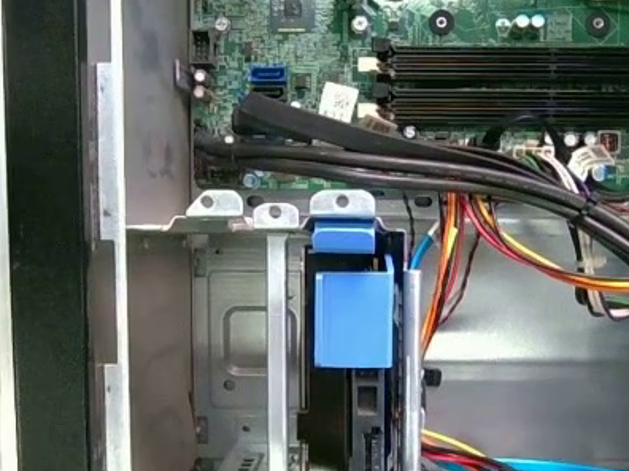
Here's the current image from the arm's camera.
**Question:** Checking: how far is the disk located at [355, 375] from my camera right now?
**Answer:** 6.8 in.

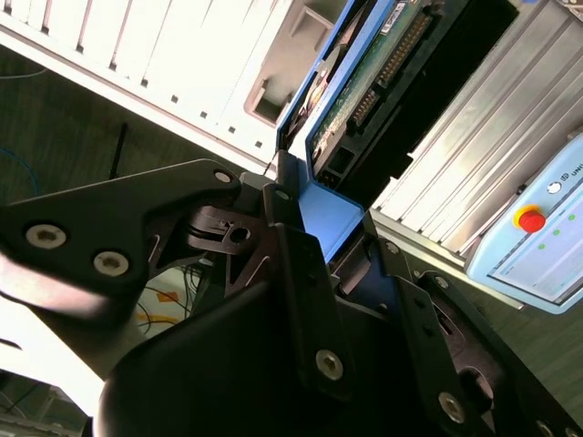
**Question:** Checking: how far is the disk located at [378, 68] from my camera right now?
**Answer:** 4.7 in.

